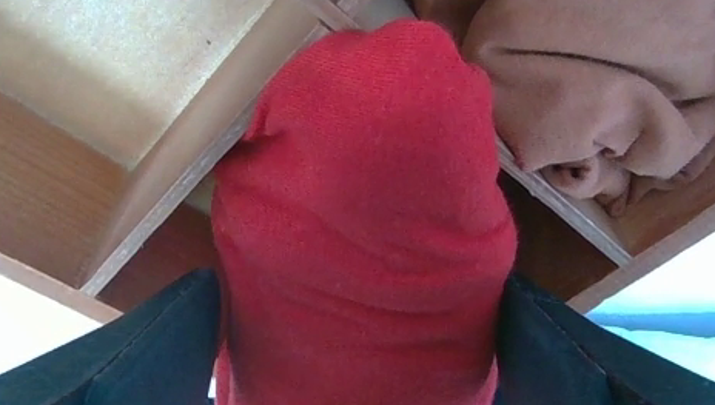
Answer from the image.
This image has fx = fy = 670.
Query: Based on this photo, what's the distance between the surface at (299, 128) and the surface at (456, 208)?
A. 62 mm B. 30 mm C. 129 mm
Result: B
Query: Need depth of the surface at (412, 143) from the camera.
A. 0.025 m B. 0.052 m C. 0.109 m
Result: C
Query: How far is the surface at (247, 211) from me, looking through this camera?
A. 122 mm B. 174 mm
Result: A
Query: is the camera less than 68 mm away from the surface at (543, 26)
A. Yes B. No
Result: B
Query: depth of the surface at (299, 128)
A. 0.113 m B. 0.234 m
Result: A
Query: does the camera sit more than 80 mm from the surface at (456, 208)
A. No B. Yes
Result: B
